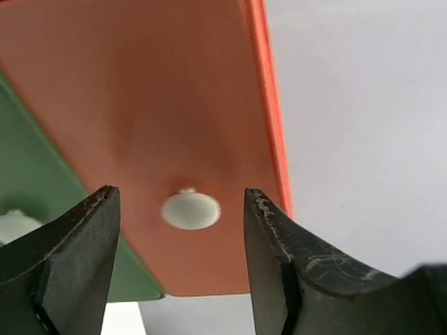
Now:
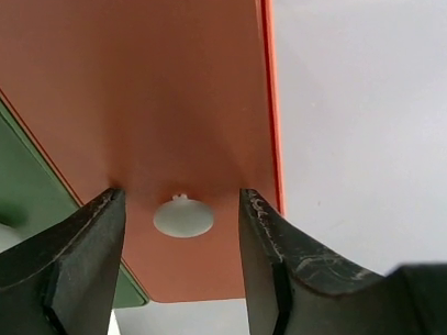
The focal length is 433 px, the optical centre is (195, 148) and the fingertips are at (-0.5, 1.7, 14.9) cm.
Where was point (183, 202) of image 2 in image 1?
[190, 195]
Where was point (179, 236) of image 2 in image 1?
[188, 228]
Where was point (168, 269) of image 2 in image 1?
[181, 258]
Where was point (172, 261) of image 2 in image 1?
[185, 250]
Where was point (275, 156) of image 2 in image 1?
[274, 153]
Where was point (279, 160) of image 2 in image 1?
[281, 158]
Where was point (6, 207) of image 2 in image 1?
[29, 199]
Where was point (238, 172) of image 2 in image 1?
[241, 168]
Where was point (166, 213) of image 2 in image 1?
[174, 206]
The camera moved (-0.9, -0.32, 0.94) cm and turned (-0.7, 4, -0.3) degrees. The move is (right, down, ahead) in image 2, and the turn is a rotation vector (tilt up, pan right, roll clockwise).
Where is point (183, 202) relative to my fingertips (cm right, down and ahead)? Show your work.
Match in image 1: (190, 195)
Lens distortion: small
With the camera's turn undone = (190, 195) rotated by (0.7, -4, 0.3) degrees = (159, 190)
Shift in x = 159 - 183 = -24 px
Pixels from centre = 159 - 195 = -36 px
Depth = (focal length * move right - pixels from centre * move ahead) / shift = (433 * (-0.9) - (-36) * 0.94) / (-24) = (-389.7 - (-33.84)) / (-24) = -355.86 / (-24) = 14.8 cm
Right of the camera = (x - centre x) * depth / focal length = (183 - 195) * 14.8 / 433 = -0.4 cm
Down from the camera = (y - centre y) * depth / focal length = (202 - 148) * 14.8 / 433 = 1.8 cm
Offset = (right, down, depth) - fingertips = (-0.4, 1.8, 14.8) - (-0.5, 1.7, 14.9) = (0.1, 0.1, -0.1) cm
If I closed now, would that point be between the fingertips? yes
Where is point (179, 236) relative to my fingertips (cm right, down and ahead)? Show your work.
Match in image 1: (188, 228)
Lens distortion: small
With the camera's turn undone = (188, 228) rotated by (0.7, -4, 0.3) degrees = (157, 223)
Shift in x = 157 - 179 = -22 px
Pixels from centre = 157 - 195 = -38 px
Depth = (focal length * move right - pixels from centre * move ahead) / shift = (433 * (-0.9) - (-38) * 0.94) / (-22) = (-389.7 - (-35.72)) / (-22) = -353.98 / (-22) = 16.1 cm
Right of the camera = (x - centre x) * depth / focal length = (179 - 195) * 16.1 / 433 = -0.6 cm
Down from the camera = (y - centre y) * depth / focal length = (236 - 148) * 16.1 / 433 = 3.3 cm
Offset = (right, down, depth) - fingertips = (-0.6, 3.3, 16.1) - (-0.5, 1.7, 14.9) = (-0.1, 1.6, 1.2) cm
If I closed now, would that point be between the fingertips? no
